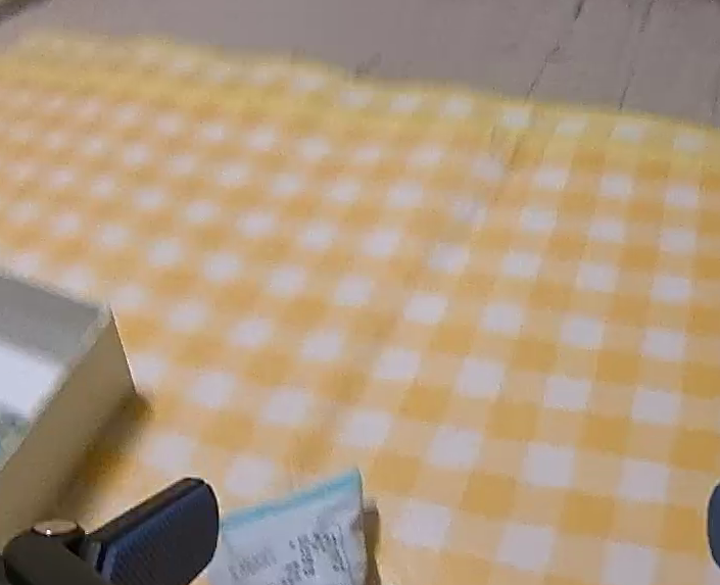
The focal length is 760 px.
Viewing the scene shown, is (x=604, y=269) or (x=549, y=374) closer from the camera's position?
(x=549, y=374)

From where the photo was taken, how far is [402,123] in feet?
1.65

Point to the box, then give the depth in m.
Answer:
[86, 344], 0.307 m

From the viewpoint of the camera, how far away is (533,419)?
12.29 inches

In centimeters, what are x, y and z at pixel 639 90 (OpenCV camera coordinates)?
(20.2, -14.9, 51.6)

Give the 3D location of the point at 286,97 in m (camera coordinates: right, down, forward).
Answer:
(-0.055, -0.141, 0.540)

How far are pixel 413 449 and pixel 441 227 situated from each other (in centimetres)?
15.1

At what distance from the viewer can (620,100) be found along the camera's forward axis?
1.657ft

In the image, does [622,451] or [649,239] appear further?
[649,239]

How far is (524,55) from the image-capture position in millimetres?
573

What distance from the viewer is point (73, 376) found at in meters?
0.30

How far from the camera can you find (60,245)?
441mm

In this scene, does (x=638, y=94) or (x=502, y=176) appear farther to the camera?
(x=638, y=94)

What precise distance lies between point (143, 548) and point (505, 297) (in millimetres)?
288

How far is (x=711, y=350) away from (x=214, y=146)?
0.34 meters

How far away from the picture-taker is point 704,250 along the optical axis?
37.5 centimetres

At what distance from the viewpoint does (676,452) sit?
28.6 centimetres

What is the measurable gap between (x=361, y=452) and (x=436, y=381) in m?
0.05

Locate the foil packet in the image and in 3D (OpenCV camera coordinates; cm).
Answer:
[300, 579], at (-2.2, 9.7, 24.7)
